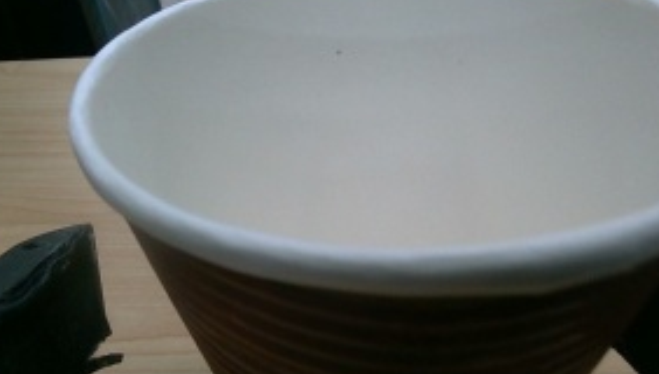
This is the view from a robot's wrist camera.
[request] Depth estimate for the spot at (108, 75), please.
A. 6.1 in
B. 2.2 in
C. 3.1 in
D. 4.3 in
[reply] C. 3.1 in
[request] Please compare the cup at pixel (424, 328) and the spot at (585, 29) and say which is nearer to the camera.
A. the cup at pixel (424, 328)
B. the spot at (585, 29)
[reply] A. the cup at pixel (424, 328)
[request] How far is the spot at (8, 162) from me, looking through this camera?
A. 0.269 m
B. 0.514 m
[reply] A. 0.269 m
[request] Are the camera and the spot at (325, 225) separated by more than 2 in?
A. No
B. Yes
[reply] B. Yes
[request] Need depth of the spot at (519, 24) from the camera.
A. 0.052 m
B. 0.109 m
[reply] B. 0.109 m
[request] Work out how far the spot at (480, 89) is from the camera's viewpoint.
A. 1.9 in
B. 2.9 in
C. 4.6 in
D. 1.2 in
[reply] C. 4.6 in
